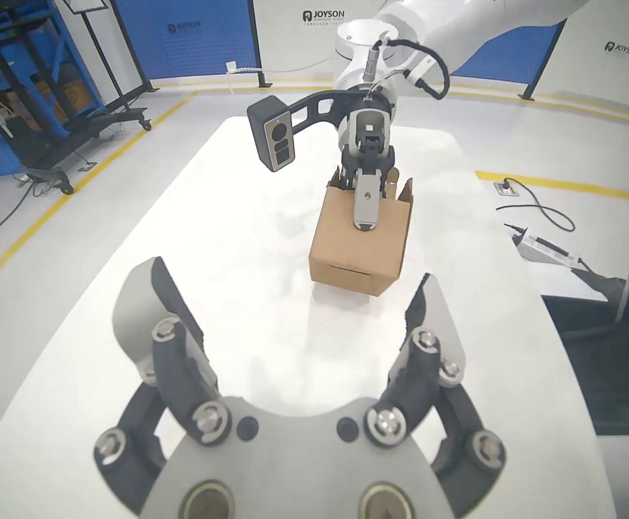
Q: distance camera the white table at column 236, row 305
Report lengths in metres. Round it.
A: 0.28 metres.
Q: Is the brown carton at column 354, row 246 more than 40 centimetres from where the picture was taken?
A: No.
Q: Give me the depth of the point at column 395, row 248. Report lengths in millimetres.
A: Estimated at 210 millimetres.
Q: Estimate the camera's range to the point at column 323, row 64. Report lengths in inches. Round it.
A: Its depth is about 98 inches.
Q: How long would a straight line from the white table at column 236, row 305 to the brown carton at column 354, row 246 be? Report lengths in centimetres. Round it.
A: Around 16 centimetres.
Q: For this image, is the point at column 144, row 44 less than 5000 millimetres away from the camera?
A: Yes.
